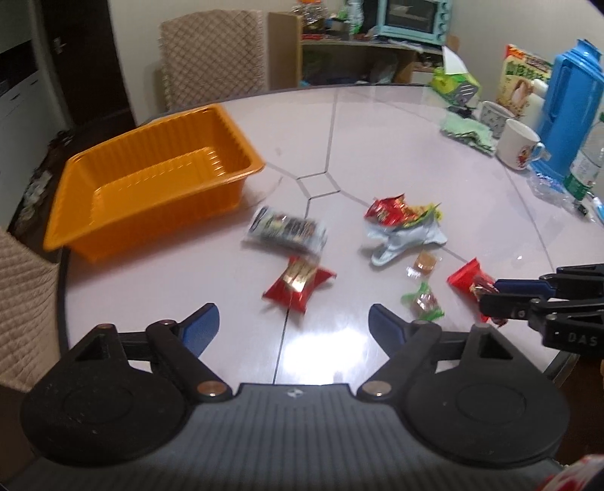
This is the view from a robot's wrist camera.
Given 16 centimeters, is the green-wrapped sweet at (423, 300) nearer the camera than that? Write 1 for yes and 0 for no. 0
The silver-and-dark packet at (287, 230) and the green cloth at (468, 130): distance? about 48.2 centimeters
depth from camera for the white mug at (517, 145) about 40.3 centimeters
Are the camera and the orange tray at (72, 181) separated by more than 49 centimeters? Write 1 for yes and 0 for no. 0
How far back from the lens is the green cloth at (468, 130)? about 48.9 centimeters
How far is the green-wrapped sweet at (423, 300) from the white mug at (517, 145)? about 42.7 centimeters
